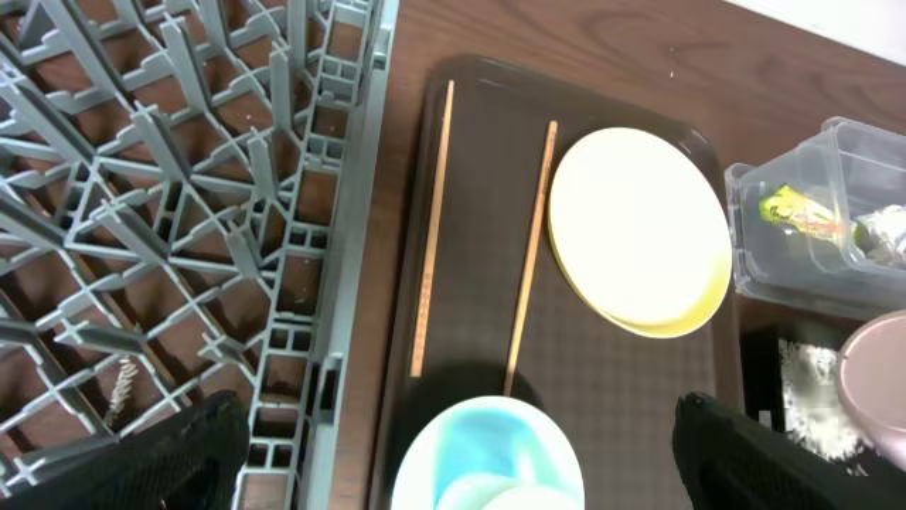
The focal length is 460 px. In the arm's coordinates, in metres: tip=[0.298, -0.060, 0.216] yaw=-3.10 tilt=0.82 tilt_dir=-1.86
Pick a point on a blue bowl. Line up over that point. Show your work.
Blue bowl: pixel (489, 446)
Going straight down, the gripper lands at: (339, 405)
Error right in the picture ≈ 0.099 m
Error up in the picture ≈ -0.026 m
Picture right, in the arm's axes = (cos(yaw), sin(yaw)) = (cos(-3.10), sin(-3.10)) = (-0.999, -0.042)
Picture up, in the arm's axes = (-sin(yaw), cos(yaw)) = (0.042, -0.999)
Move = error right · picture right + error up · picture up = 0.099 · (-0.999, -0.042) + (-0.026) · (0.042, -0.999) = (-0.100, 0.022) m
Goal = tip + move = (0.298, -0.060) + (-0.100, 0.022) = (0.198, -0.038) m
Distance to move = √((-0.100)² + 0.022²) = 0.102 m
Lined up already (within 0.02 m)? 0.102 ≥ 0.02, so no
